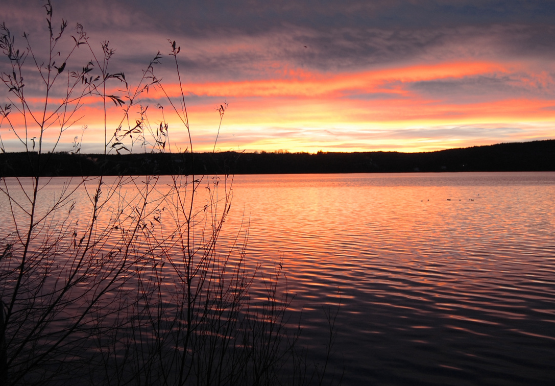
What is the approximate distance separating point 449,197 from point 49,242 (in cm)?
3887

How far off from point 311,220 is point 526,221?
12.0 m

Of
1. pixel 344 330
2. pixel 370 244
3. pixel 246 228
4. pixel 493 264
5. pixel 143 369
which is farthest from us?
pixel 246 228

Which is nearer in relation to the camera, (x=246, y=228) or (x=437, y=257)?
(x=437, y=257)

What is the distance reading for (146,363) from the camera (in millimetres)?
8033

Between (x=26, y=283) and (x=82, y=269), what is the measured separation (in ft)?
30.1

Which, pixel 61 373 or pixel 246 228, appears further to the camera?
pixel 246 228

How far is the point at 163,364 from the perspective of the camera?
314 inches

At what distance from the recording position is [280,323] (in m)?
9.59

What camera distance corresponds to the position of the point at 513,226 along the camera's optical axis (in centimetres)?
2596

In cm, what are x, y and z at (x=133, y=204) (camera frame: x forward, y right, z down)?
(3453, -962, 77)

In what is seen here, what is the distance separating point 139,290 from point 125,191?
1644 inches

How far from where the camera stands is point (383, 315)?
36.4 feet

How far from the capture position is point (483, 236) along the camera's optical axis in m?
23.0

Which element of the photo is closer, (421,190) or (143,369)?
(143,369)

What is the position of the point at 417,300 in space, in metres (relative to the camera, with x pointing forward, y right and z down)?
(12.34, 3.36, 2.58)

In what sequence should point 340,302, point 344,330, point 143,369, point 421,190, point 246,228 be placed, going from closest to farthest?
point 143,369, point 344,330, point 340,302, point 246,228, point 421,190

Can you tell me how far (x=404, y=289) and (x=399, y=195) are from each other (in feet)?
138

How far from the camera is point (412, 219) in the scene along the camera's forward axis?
30.2m

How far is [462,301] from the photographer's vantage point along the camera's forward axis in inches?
478

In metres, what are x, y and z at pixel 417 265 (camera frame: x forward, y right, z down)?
(16.48, 4.49, 2.34)

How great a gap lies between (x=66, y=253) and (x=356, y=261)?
10.3 meters

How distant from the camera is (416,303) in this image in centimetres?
1211
